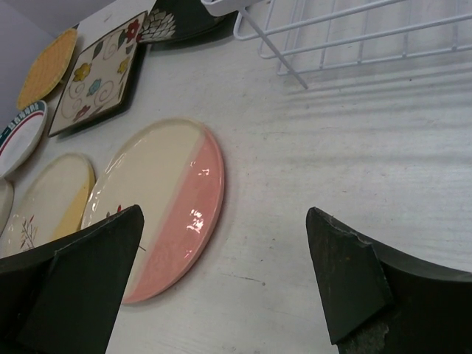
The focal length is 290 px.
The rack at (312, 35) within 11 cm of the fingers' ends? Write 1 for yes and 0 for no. 0
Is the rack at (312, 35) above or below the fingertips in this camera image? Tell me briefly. The rack at (312, 35) appears above the fingertips in the camera image.
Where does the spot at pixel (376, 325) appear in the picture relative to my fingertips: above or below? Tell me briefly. The spot at pixel (376, 325) appears below the fingertips in the picture.
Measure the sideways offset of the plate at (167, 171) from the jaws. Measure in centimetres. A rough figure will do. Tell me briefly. 7 cm left.
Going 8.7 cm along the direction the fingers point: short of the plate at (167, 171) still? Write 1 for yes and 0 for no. 1
